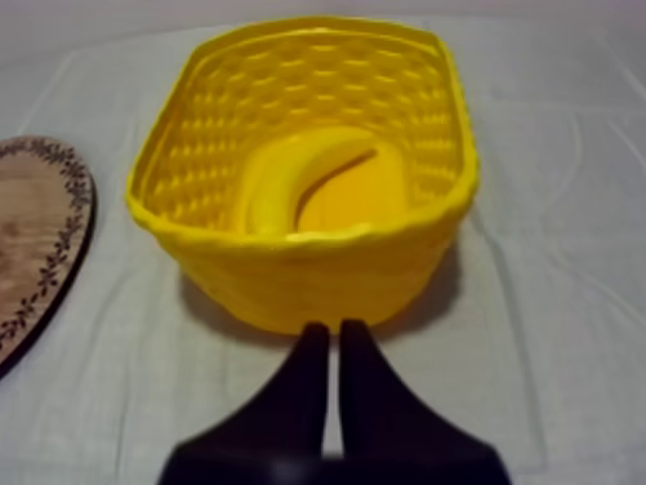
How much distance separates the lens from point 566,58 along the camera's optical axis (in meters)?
0.508

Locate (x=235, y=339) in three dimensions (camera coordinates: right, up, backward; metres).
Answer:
(-0.054, -0.060, -0.301)

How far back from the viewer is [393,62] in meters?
0.361

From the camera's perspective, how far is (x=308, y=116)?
0.408 meters

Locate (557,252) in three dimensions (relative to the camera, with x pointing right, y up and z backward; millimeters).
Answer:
(166, -7, -328)

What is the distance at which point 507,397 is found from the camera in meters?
0.264

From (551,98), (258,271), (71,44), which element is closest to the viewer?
(258,271)

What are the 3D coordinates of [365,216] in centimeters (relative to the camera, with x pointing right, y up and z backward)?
(3.0, 1.9, -35.8)

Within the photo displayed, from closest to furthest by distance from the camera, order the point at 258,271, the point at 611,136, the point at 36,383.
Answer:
the point at 258,271 < the point at 36,383 < the point at 611,136

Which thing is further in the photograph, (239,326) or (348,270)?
(239,326)

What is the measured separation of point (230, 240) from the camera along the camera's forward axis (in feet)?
0.696

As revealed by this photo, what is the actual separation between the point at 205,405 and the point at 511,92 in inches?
15.73

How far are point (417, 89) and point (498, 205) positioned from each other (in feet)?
0.351

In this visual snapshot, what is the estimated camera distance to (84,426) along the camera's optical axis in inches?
10.47

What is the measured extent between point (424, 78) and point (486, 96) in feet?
0.447

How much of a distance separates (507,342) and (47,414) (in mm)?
292

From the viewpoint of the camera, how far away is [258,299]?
25.4 centimetres

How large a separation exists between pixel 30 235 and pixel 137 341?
15.8 centimetres

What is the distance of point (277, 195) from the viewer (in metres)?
0.374

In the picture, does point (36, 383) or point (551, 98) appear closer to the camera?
point (36, 383)

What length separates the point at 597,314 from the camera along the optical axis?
293mm

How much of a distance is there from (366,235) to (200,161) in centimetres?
16.6

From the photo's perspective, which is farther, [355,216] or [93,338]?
[355,216]
